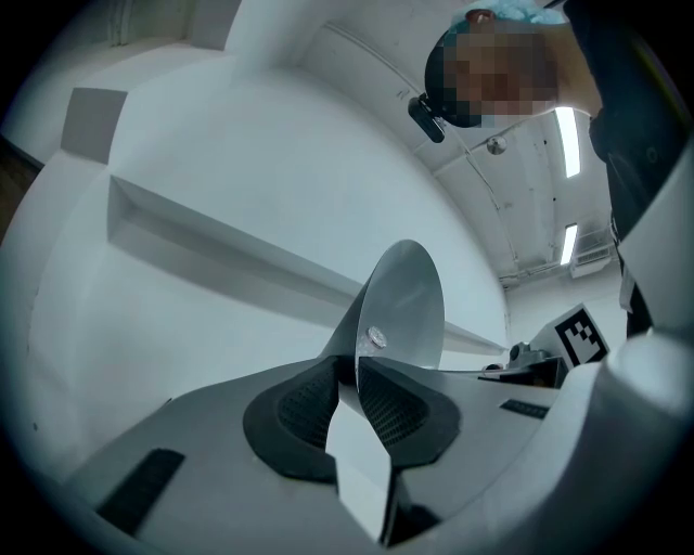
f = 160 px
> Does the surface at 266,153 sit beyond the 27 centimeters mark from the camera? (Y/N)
Y
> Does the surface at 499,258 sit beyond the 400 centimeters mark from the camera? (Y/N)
N
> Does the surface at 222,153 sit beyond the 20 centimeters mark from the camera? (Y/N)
Y
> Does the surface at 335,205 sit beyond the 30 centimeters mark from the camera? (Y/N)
Y
